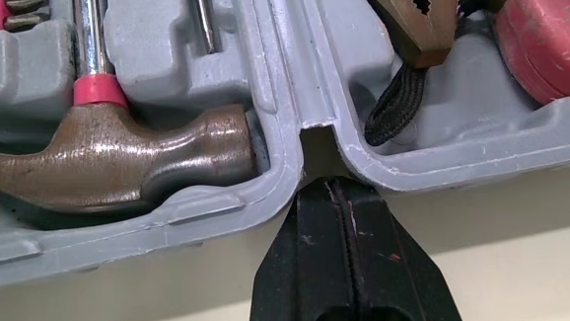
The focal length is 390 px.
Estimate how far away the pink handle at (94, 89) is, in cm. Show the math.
Real span ≈ 1.1 cm
Edges: (74, 89), (122, 91)
Span in the image = √((122 - 74)² + (91 - 89)²) = 48 px
Distance = focal length · real span / span in the image = 390 · 1.1 / 48 = 8.9 cm
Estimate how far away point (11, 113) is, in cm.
9.5
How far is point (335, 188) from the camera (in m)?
0.085
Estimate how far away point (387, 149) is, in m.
0.094
